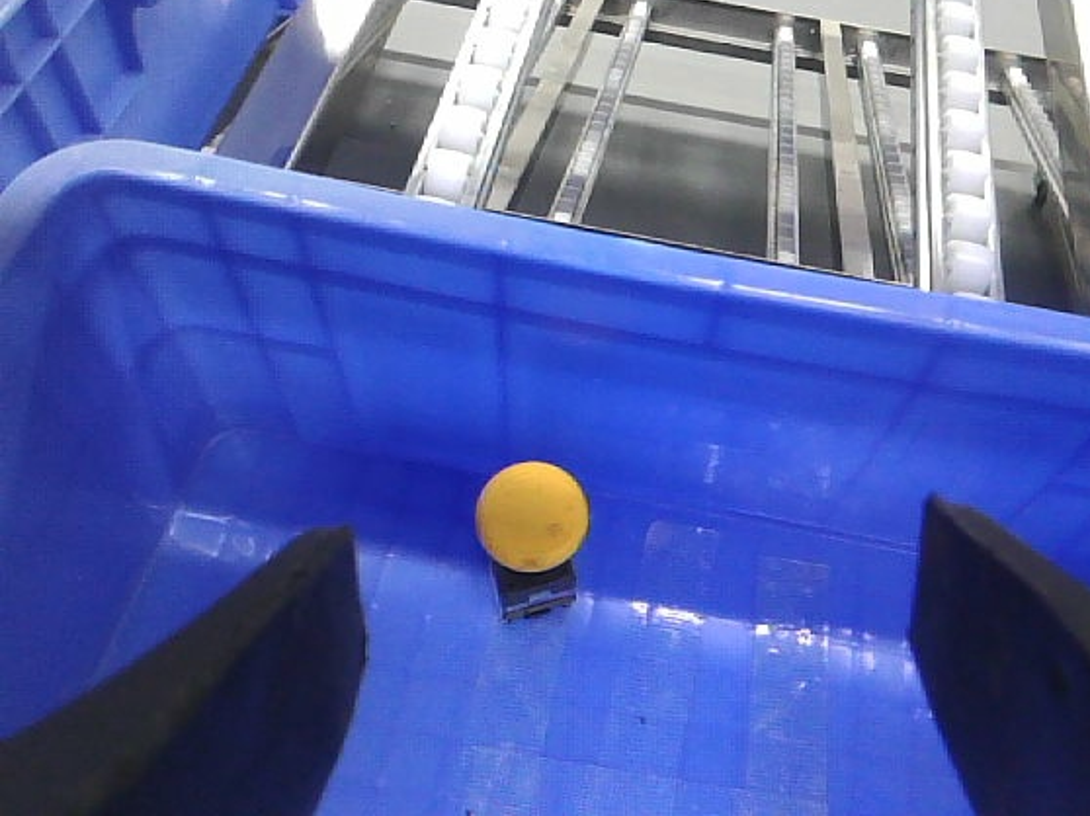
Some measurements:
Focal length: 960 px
How wide is the yellow button, for grasping purposes? -> ~38 mm
